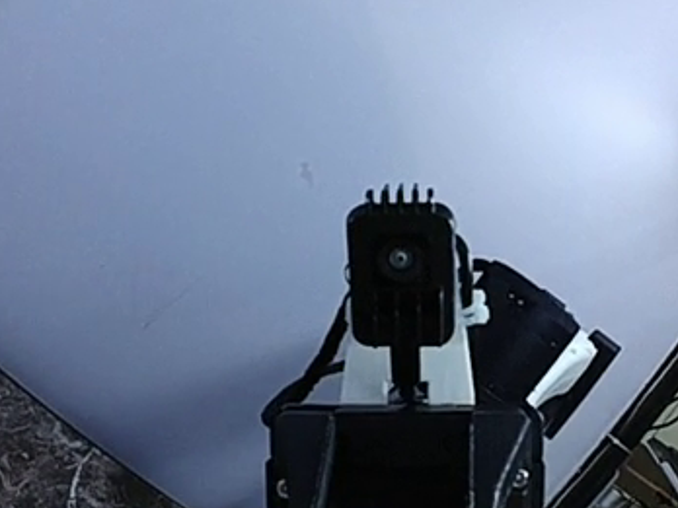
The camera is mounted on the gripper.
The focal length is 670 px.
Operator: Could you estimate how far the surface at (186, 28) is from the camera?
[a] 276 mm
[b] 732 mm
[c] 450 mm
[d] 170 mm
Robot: b
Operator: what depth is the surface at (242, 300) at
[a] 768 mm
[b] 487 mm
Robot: a
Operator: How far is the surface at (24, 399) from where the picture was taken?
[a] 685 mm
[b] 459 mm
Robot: a
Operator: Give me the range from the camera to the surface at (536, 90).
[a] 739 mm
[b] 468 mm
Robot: a
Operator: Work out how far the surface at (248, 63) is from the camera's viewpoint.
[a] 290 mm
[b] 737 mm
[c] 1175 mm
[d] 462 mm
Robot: b
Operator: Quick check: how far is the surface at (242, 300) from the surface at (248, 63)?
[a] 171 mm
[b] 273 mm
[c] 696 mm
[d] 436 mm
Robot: b
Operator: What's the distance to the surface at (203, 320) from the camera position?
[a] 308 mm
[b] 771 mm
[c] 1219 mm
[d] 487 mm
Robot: b
